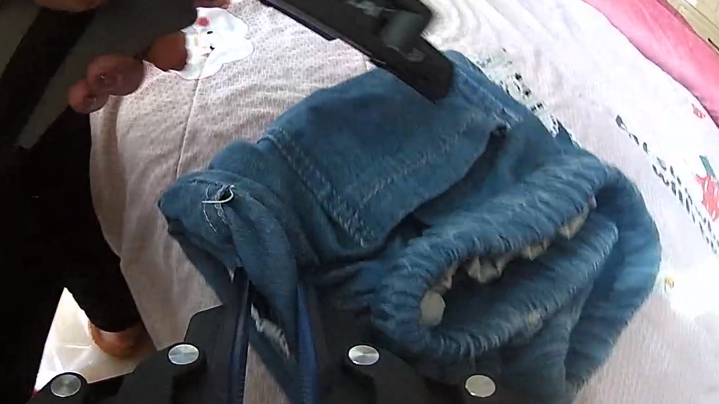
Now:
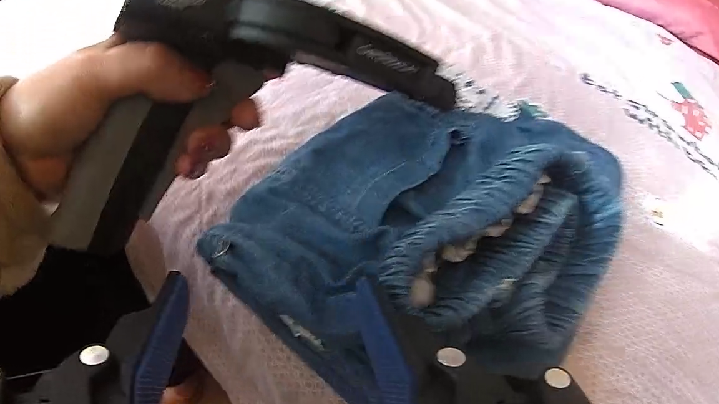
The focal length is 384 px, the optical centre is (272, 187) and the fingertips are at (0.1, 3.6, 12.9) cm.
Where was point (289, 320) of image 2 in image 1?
[255, 310]
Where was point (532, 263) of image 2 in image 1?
[563, 299]
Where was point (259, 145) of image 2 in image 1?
[263, 92]
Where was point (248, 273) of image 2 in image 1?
[226, 238]
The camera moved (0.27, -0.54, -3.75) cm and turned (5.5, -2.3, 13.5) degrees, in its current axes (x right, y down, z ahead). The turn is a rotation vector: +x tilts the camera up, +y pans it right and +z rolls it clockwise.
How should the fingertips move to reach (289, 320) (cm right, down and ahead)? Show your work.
Same point in image 1: (255, 310)
Lens distortion: too large to triangulate
Depth: about 17.1 cm
Right of the camera: about 0.8 cm
Down from the camera: about 6.2 cm
Offset = (right, down, depth) - fingertips = (0.8, 6.2, 17.1) - (0.1, 3.6, 12.9) = (0.7, 2.6, 4.2) cm
Between the fingers? no
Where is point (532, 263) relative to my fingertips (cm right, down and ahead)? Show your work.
Same point in image 1: (563, 299)
Lens distortion: too large to triangulate
Depth: about 13.3 cm
Right of the camera: about 11.0 cm
Down from the camera: about 3.2 cm
Offset = (right, down, depth) - fingertips = (11.0, 3.2, 13.3) - (0.1, 3.6, 12.9) = (10.9, -0.4, 0.4) cm
Between the fingers? no
